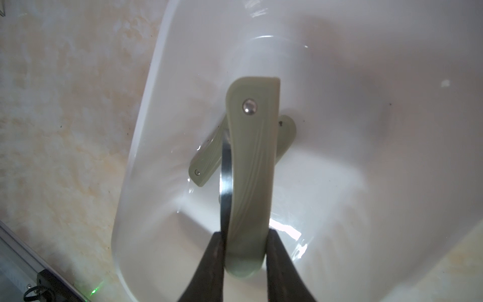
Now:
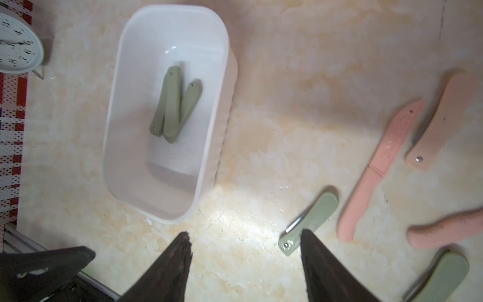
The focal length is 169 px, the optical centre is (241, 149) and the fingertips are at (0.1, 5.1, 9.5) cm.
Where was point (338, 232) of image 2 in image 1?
out of view
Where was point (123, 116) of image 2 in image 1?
[153, 150]
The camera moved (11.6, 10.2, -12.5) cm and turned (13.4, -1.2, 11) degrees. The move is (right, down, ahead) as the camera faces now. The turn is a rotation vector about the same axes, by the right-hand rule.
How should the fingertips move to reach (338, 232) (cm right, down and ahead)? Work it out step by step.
Same point in image 1: out of view, so can't triangulate
Depth by eye ≈ 20.6 cm
Right of the camera ≈ 11.8 cm
Down from the camera ≈ 9.5 cm
From the fingertips = (right, down, depth) - fingertips = (11.8, 9.5, 20.6) - (0.1, 5.1, 9.5) = (11.7, 4.4, 11.1) cm
Between the fingers? no
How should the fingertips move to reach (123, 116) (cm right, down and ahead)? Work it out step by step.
Same point in image 1: (153, 150)
Lens distortion: small
Corrected for the turn = (153, 150) rotated by (-13.4, 1.2, -11) degrees = (160, 207)
Parallax in y = 207 - 116 = 91 px
Pixels from centre = 207 - 149 = 58 px
Depth = (focal length · move down - pixels from centre · move ahead) / parallax = (169 · 10.2 - 58 · (-12.5)) / 91 = (1723.8 - (-725)) / 91 = 2448.8 / 91 = 26.9 cm
Right of the camera ≈ -18.9 cm
Down from the camera ≈ -4.9 cm
From the fingertips = (right, down, depth) - fingertips = (-18.9, -4.9, 26.9) - (0.1, 5.1, 9.5) = (-19.0, -10.0, 17.4) cm
Between the fingers? no
